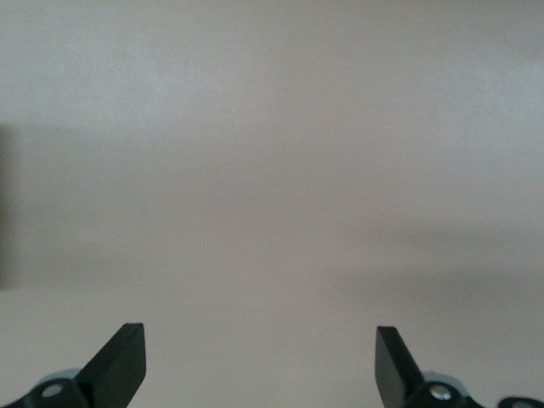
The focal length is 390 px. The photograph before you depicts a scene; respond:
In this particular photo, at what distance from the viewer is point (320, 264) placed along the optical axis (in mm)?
591

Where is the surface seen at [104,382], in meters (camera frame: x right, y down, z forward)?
(-0.050, 0.053, 0.121)

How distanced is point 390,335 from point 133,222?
522 millimetres

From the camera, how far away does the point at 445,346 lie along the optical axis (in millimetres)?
601

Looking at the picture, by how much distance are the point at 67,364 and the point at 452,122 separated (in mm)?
695

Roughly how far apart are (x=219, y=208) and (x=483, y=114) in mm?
405

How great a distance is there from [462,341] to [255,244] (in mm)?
355

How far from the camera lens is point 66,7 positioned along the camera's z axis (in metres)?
0.550

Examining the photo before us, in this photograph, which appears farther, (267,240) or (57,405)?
(267,240)

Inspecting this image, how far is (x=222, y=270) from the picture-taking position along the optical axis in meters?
0.601

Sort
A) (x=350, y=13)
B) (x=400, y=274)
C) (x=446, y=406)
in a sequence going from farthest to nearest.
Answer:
(x=400, y=274) > (x=350, y=13) > (x=446, y=406)

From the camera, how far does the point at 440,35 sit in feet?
1.731

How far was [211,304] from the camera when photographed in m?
0.611

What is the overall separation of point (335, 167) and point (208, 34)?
26.0 cm

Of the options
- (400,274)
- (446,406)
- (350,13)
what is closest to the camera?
(446,406)

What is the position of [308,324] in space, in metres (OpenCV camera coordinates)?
(0.056, 0.185, 0.608)

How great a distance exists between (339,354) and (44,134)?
1.812ft

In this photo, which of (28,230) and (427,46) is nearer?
(427,46)

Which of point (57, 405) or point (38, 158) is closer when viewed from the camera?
point (57, 405)

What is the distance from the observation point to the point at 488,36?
52.4 cm

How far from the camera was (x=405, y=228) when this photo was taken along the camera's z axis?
575 millimetres

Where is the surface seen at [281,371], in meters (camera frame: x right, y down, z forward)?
(0.016, 0.264, 0.623)

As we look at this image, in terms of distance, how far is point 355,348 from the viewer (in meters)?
0.610
